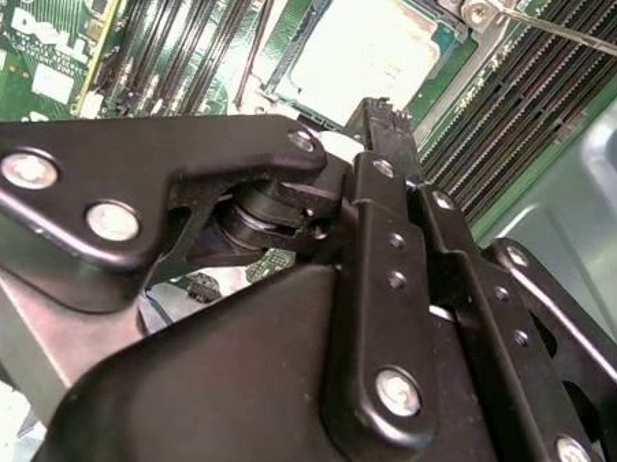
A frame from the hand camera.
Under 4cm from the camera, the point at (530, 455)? No
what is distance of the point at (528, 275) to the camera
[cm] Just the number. 12
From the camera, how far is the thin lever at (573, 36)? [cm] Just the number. 14
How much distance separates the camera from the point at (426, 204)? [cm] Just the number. 13
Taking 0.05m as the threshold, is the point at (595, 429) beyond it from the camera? Yes
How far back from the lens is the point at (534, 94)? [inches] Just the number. 8
